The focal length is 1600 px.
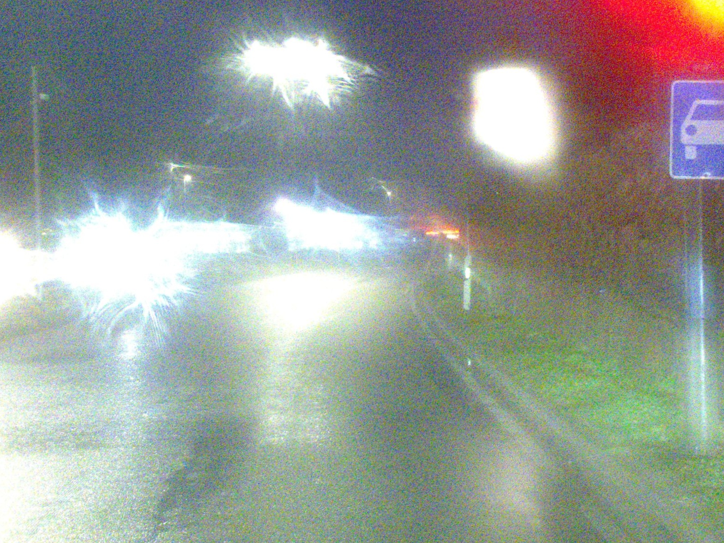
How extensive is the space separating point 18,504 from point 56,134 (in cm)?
2560

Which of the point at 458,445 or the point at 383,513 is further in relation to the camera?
the point at 458,445

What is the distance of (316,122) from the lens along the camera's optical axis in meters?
70.4

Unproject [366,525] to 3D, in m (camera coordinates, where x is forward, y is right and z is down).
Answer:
(8.50, 0.02, 1.34)

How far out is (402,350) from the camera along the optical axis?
21407 mm

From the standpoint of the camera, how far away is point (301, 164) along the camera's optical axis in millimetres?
70574

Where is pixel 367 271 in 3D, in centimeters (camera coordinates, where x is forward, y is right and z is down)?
(7077, 25, 2)

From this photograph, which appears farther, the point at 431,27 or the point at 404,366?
the point at 431,27

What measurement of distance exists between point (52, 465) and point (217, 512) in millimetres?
2142

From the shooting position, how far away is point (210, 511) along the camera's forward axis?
8.71 meters

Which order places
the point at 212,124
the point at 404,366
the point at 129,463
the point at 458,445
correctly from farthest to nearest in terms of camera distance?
1. the point at 212,124
2. the point at 404,366
3. the point at 458,445
4. the point at 129,463

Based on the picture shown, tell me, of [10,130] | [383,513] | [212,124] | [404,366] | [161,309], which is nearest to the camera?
[383,513]

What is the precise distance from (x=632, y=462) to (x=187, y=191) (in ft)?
202

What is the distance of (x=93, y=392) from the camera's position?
15.4 m

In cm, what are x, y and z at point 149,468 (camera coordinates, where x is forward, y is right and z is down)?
(1059, -141, 130)

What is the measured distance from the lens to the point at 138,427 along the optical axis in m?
12.8

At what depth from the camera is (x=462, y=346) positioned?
22.2m

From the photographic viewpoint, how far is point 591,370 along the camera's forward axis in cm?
1564

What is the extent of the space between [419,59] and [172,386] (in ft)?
31.5

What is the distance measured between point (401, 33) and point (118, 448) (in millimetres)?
14060

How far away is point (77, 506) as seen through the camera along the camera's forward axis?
8991mm

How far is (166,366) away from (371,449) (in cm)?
705
